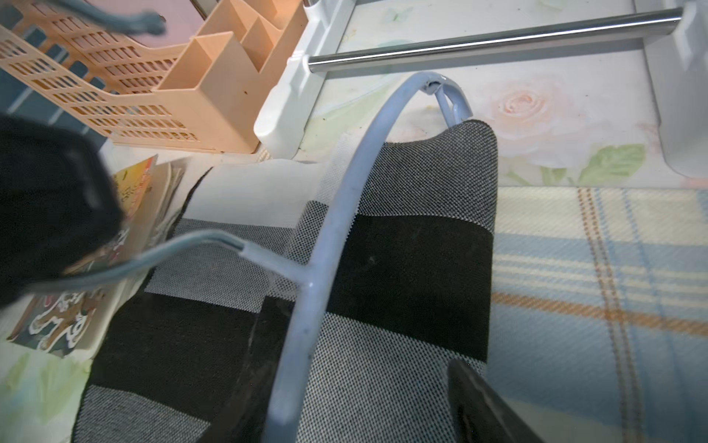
Operator: Would the plaid cloth at (x=598, y=325) remain out ahead of the end effector after it moves 7cm forward? Yes or no?
Robot: no
Operator: Compute the lateral displacement of the plaid cloth at (x=598, y=325) from the center of the fingertips. (Unit: centimeters) Just the number. Positive means right.
Robot: 14.8
